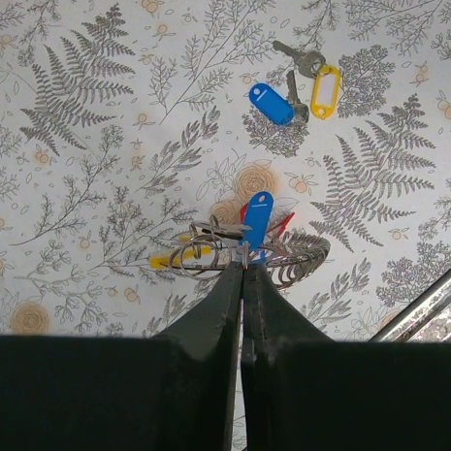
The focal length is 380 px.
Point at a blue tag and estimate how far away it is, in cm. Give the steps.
Position in the image: (264, 97)
Edges: (252, 87), (290, 120)
Size in the image = √((290 - 252)² + (120 - 87)²) = 50 px
Real size ≈ 4.8 cm
Distance = focal length × real size / size in the image = 380 × 4.8 / 50 = 36.5 cm
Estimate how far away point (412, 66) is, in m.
0.348
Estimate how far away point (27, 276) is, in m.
0.370
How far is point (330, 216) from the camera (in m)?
0.354
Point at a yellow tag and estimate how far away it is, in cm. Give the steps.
Position in the image: (329, 77)
Edges: (321, 117), (330, 65)
Size in the image = √((330 - 321)² + (117 - 65)²) = 53 px
Real size ≈ 5.0 cm
Distance = focal length × real size / size in the image = 380 × 5.0 / 53 = 35.8 cm
